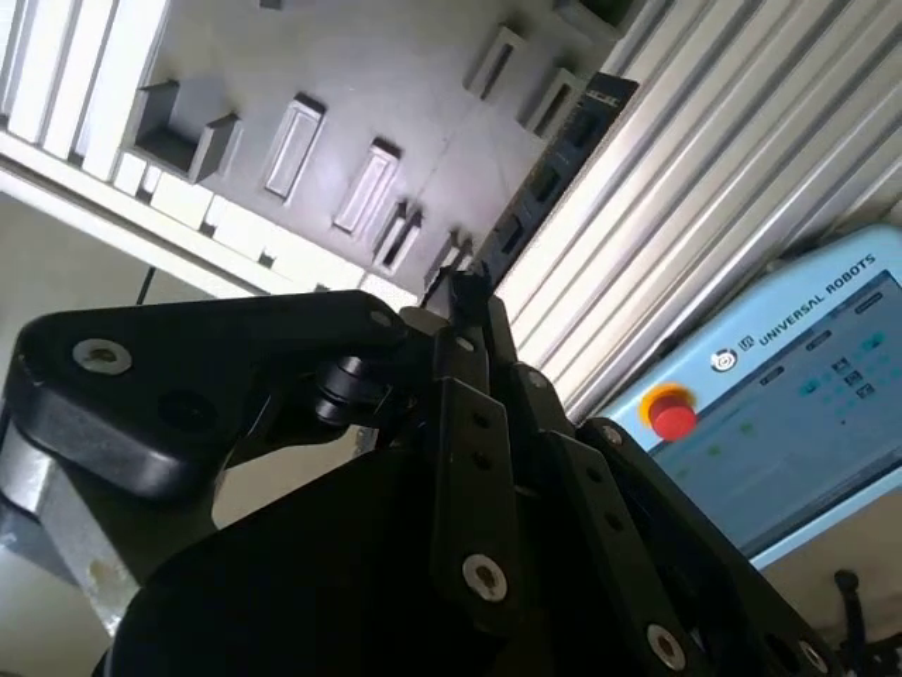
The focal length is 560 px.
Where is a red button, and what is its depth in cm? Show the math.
Position in the image: (671, 415)
Edge pixels: (655, 401), (687, 433)
Apparent size = sqrt((687 - 655)**2 + (433 - 401)**2) = 45 px
Physical size ~ 2.9 cm
Distance = focal length * physical size / apparent size = 560 * 2.9 / 45 = 36.1 cm
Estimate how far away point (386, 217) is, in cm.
33.4
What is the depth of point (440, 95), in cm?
30.5
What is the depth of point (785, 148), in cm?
33.2
